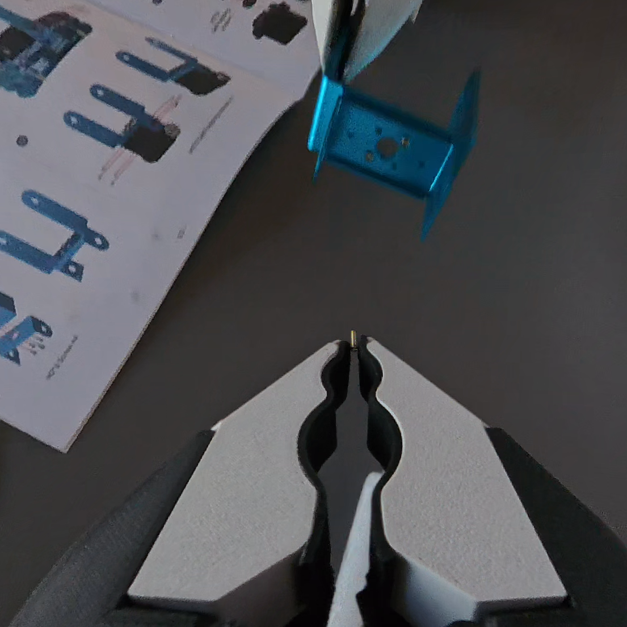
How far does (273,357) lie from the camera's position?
0.673 feet

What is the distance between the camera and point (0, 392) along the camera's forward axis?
20.2 cm

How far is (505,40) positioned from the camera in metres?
0.276

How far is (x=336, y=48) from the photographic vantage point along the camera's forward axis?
0.601 ft

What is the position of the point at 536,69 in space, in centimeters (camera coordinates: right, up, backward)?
(12.6, 13.3, -26.8)

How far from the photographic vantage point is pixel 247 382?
201mm

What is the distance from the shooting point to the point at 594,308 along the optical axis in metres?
0.211

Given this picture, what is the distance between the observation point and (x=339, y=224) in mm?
232

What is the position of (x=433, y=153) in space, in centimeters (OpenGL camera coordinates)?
(4.3, 5.3, -16.4)

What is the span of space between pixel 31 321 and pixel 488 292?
20.6cm

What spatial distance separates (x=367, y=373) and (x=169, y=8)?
0.255 meters

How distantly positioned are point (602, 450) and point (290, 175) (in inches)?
7.72

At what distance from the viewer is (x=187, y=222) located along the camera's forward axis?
0.740 feet

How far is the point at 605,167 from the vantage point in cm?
24.2

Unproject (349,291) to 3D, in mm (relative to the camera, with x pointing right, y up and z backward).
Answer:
(18, 8, -217)

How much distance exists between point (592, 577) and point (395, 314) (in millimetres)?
159

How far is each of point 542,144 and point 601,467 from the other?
0.169m
